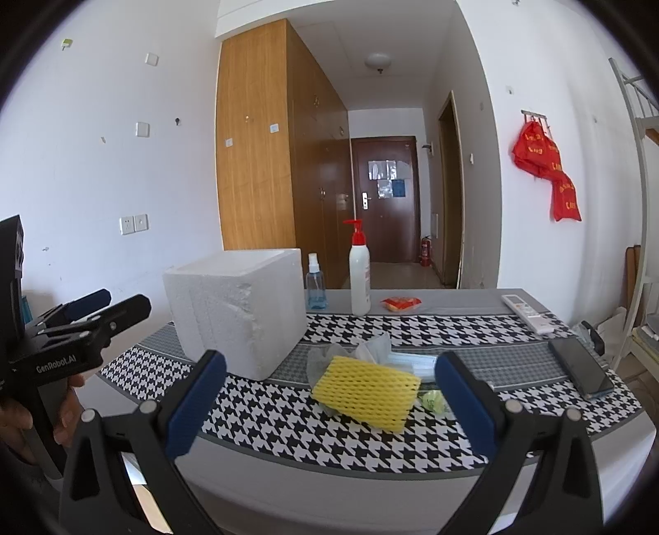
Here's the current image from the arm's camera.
Which object, the spot at pixel 389,246 or the spot at pixel 286,490, has more distance to the camera?
It's the spot at pixel 389,246.
What distance is the spot at pixel 440,375 from the camera at?
9.6cm or so.
90cm — is the spot at pixel 506,236 closer than that to the camera? (Y/N)
N.
What depth does the camera see the spot at pixel 331,83 at?
About 241.1cm from the camera.
Which is farther out, the spot at pixel 507,189 or the spot at pixel 433,260?
The spot at pixel 433,260 lies farther out.
distance from the spot at pixel 331,83 to the spot at pixel 506,236?
It comes to 268.1cm.
